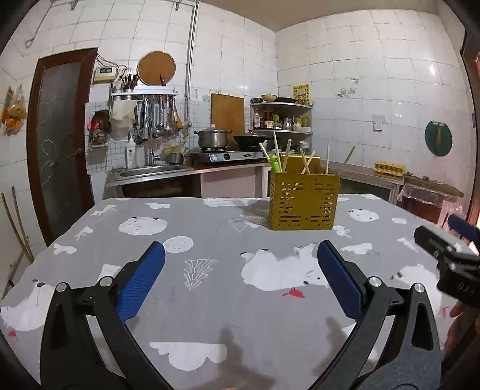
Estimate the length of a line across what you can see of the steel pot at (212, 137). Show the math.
True size ≈ 16.6 cm
Edges: (212, 127), (212, 148)
Size in pixels = 148 − 127 = 21 px
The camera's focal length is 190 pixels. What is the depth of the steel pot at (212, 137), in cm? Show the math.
Distance from the camera = focal length × true size / size in pixels = 190 × 16.6 / 21 = 150.2 cm
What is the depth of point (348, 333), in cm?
13.7
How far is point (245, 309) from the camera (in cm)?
19.4
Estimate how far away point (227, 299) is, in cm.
21.1
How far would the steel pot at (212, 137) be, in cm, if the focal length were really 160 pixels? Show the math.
Distance from the camera = focal length × true size / size in pixels = 160 × 16.6 / 21 = 126.5 cm
